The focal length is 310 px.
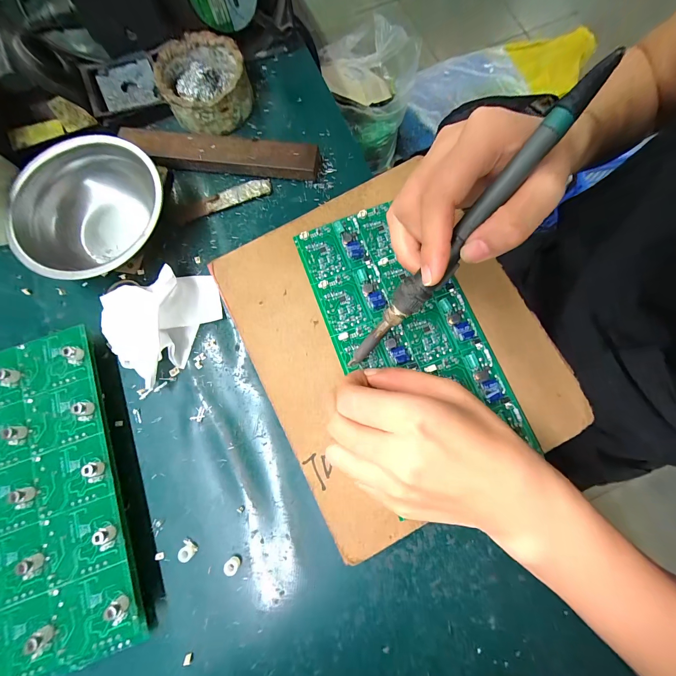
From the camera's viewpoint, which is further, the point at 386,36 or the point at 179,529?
the point at 386,36

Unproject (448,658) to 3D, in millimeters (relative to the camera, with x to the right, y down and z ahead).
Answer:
(77, 223, 214)

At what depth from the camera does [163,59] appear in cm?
29.7

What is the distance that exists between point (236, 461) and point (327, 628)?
0.440ft

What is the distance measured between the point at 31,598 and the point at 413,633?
10.35 inches

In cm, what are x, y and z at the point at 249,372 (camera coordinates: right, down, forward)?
(-7.5, 2.9, 26.1)

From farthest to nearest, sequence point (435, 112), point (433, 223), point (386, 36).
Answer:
point (435, 112)
point (386, 36)
point (433, 223)

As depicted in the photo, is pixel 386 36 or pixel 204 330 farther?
pixel 386 36

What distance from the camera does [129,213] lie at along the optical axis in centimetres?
28.7

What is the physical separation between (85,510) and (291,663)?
0.181 meters

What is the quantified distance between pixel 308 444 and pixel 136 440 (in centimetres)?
14.4

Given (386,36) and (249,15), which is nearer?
(249,15)

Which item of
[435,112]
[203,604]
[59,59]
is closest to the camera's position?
[203,604]

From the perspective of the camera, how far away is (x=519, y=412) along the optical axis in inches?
8.43

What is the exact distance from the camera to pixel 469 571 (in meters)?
0.222

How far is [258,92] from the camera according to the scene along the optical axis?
0.326 meters

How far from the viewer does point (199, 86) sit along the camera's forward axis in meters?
0.298

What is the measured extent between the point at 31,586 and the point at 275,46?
51.6 centimetres

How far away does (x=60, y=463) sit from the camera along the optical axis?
0.748 ft

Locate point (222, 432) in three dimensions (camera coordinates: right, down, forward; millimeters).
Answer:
(-93, 77, 249)

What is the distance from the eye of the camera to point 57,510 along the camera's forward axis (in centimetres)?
22.1

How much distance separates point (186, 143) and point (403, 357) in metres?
0.290

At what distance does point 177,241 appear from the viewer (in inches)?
11.45
